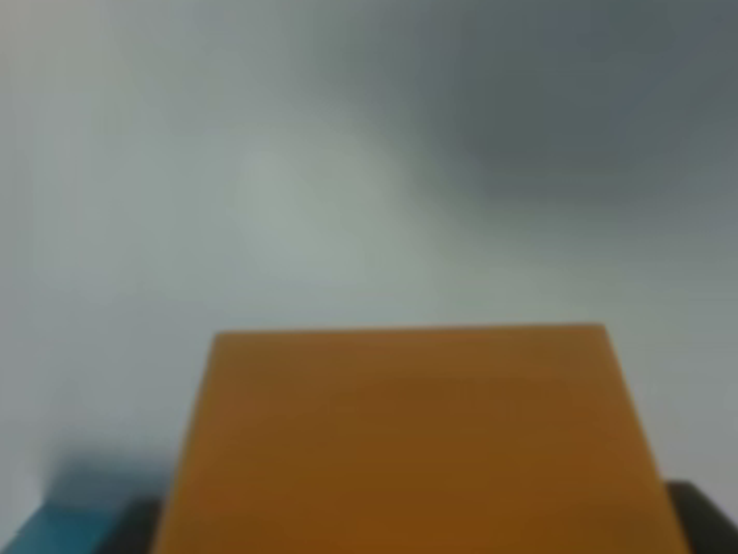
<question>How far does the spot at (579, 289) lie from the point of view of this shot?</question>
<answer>207 millimeters</answer>
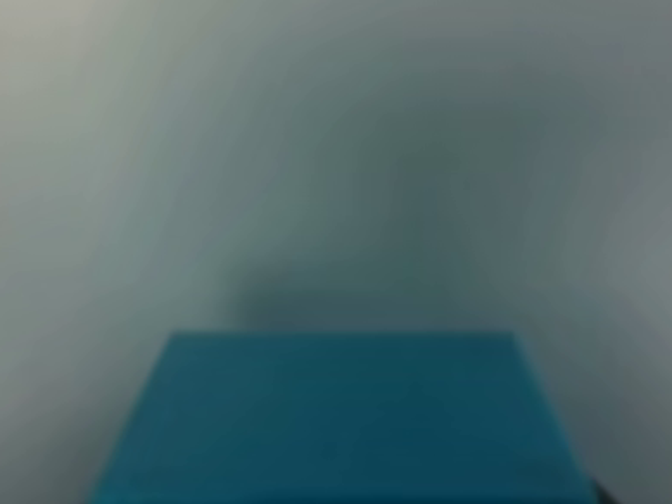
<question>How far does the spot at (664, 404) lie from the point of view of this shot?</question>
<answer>178 millimeters</answer>
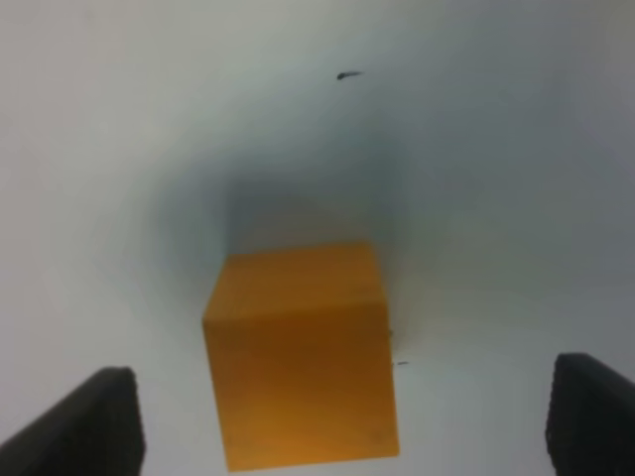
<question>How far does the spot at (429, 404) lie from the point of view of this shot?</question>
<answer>157 millimeters</answer>
